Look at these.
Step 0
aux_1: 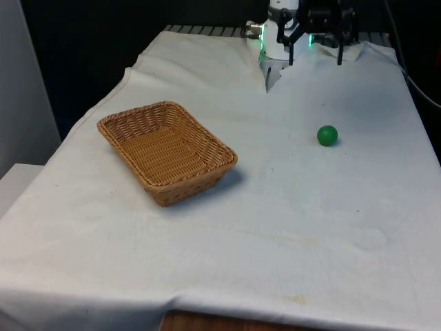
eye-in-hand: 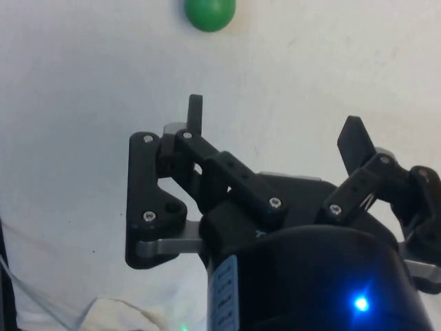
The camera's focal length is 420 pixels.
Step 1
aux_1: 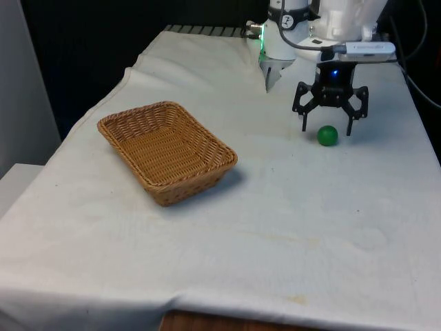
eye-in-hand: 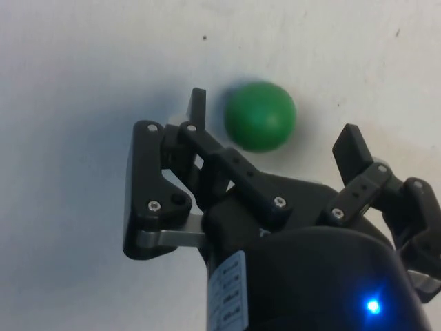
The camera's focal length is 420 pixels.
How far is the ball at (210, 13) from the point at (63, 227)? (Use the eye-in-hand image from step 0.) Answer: About 357 mm, straight-line.
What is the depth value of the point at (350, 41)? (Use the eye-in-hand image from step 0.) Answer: I'd estimate 398 mm.
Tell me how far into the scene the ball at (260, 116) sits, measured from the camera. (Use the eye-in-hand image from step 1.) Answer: That's 238 mm.
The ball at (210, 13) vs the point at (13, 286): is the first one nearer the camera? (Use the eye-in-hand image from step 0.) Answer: yes
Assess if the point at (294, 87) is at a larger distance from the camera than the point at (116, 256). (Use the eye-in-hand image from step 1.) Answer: no
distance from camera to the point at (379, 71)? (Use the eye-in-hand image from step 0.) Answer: About 416 mm from the camera.
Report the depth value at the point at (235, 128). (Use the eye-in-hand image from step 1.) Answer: Estimated at 248 mm.
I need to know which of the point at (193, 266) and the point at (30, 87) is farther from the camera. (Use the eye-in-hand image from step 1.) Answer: The point at (193, 266) is further.
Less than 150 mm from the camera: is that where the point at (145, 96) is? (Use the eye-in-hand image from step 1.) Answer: no
